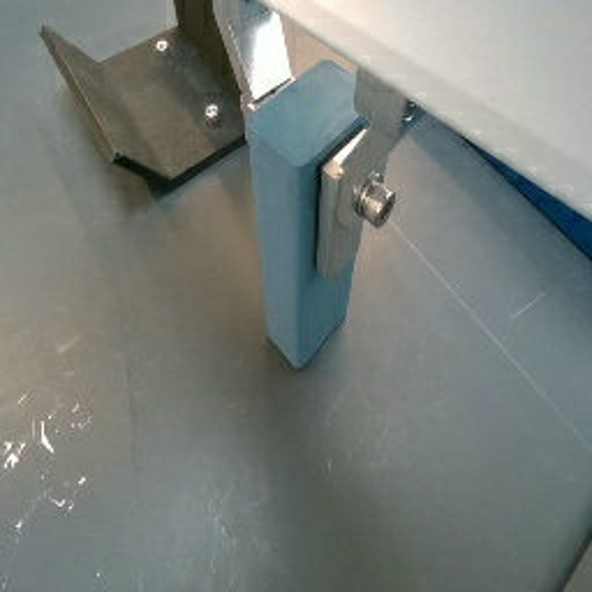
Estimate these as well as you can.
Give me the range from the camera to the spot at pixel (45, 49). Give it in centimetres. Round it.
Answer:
30 cm
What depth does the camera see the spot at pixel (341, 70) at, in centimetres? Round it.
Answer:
13 cm
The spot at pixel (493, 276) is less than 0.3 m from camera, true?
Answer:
yes
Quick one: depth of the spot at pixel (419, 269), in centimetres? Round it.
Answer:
22 cm
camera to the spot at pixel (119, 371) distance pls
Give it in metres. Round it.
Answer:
0.19 m
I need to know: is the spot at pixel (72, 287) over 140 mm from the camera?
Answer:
yes
